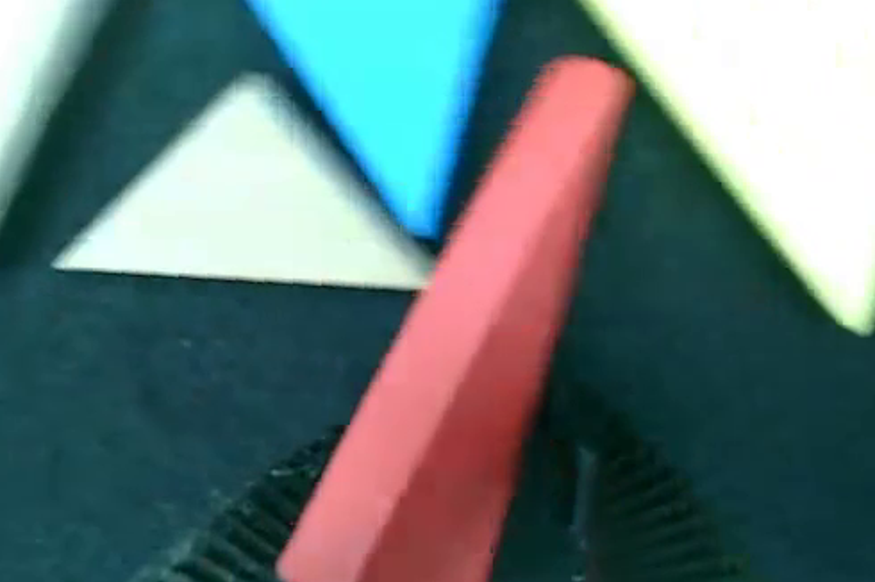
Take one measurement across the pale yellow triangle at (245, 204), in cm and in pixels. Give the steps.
Actual size ≈ 2.5 cm
Edge pixels: (241, 279), (254, 76)
Apparent size = √((254 - 241)² + (279 - 76)²) = 203 px
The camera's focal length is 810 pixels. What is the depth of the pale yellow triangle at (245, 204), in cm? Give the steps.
Depth = focal length × actual size / apparent size = 810 × 2.5 / 203 = 10.0 cm
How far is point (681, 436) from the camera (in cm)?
12.3
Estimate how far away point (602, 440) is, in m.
0.111
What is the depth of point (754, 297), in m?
0.113
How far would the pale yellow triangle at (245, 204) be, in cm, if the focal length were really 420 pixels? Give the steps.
Depth = focal length × actual size / apparent size = 420 × 2.5 / 203 = 5.2 cm
